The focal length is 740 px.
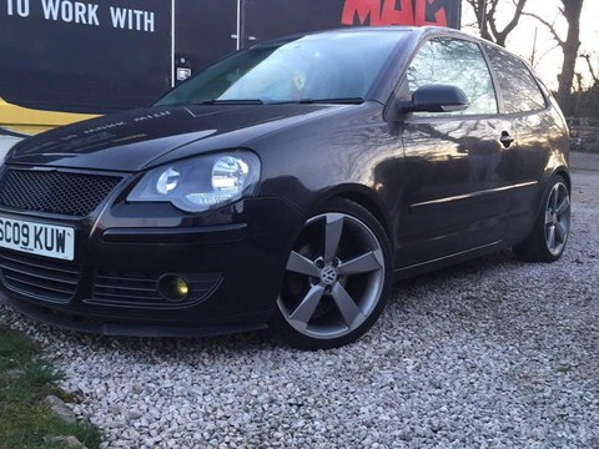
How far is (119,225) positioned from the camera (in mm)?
3046

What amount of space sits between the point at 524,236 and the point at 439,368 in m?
2.35

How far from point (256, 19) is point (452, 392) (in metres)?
6.58

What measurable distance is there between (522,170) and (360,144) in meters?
1.92

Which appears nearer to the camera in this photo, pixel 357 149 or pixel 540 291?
pixel 357 149

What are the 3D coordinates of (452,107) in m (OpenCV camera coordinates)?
(0.85, -0.65, 4.17)

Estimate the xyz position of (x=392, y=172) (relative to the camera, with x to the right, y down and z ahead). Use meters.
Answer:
(0.48, -0.27, 3.84)

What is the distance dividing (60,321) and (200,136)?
3.42 feet

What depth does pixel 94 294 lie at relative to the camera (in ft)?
10.3

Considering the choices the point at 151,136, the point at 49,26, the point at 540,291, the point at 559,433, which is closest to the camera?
the point at 559,433

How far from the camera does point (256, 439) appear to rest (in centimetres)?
265

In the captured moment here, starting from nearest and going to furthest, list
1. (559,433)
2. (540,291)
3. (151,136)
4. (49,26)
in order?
(559,433)
(151,136)
(540,291)
(49,26)

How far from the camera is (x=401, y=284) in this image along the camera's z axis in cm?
490

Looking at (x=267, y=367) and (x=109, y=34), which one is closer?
(x=267, y=367)

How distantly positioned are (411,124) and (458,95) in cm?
29

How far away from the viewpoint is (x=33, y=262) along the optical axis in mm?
3306

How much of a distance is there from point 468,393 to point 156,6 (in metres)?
6.39

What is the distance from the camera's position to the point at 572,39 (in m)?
26.2

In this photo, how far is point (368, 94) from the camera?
3.92m

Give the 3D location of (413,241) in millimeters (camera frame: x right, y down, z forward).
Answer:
(621, 92, 4074)

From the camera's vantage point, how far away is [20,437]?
2454 millimetres

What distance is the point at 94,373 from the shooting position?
3.09 meters
